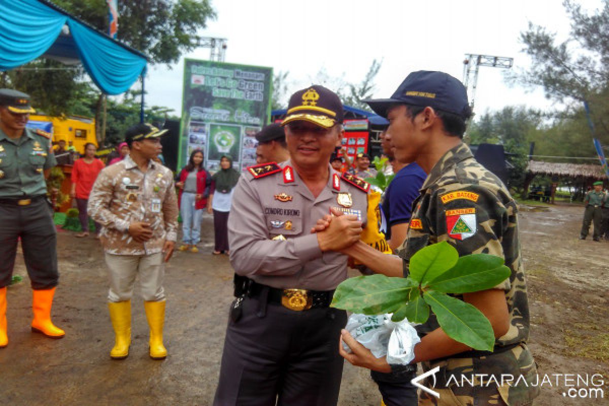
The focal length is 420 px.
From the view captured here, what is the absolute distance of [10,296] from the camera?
15.3 feet

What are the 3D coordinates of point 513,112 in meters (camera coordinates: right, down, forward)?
(27.26, -11.80, 54.59)

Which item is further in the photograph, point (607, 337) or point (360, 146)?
point (360, 146)

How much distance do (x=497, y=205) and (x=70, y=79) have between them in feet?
60.3

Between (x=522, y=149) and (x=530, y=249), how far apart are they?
2610 cm

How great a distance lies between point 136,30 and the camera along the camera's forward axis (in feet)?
56.5

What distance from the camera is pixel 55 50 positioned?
6613 millimetres

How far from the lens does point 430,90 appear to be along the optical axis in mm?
1450

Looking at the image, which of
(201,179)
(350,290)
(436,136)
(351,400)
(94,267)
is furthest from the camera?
(201,179)

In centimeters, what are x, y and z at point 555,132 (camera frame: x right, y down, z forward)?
(2684, -752, 4484)

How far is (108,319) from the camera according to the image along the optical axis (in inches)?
167

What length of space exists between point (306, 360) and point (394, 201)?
1.10 metres

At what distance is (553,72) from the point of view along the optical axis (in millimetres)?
20750

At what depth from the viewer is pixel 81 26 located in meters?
5.63

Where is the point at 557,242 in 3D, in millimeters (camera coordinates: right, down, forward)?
(7605, 1195, 12578)

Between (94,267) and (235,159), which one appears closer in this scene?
(94,267)

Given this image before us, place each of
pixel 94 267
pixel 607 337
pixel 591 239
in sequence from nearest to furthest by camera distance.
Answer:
pixel 607 337
pixel 94 267
pixel 591 239

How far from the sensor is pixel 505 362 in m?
1.34

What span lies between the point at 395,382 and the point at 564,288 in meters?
6.24

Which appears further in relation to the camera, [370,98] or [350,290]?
[370,98]

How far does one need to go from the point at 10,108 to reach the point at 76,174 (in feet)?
15.7

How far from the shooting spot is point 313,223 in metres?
1.90

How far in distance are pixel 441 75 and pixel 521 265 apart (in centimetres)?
71
